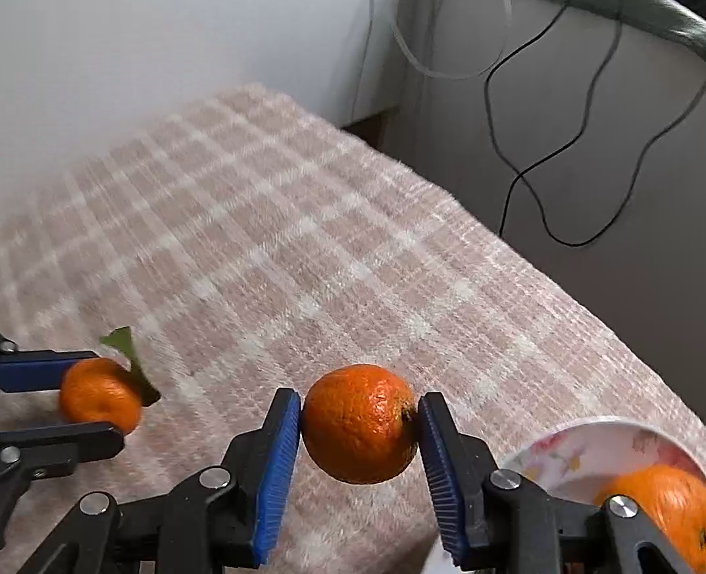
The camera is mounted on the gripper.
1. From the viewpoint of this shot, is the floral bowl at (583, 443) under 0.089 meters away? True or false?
False
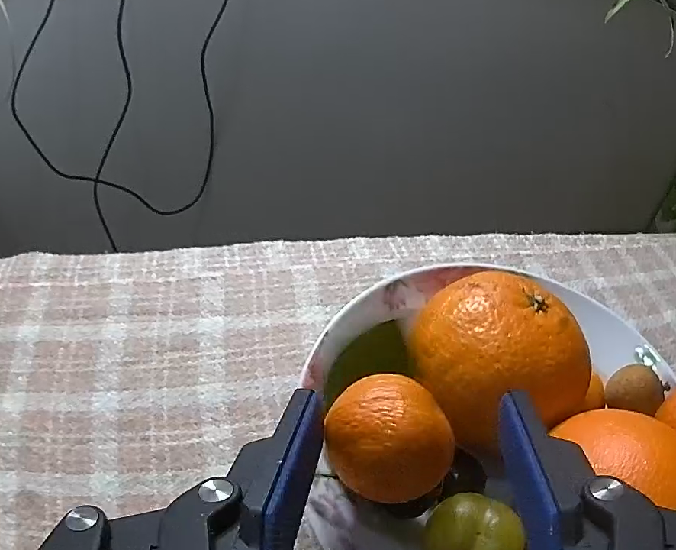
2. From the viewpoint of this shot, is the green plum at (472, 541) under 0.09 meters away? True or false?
False
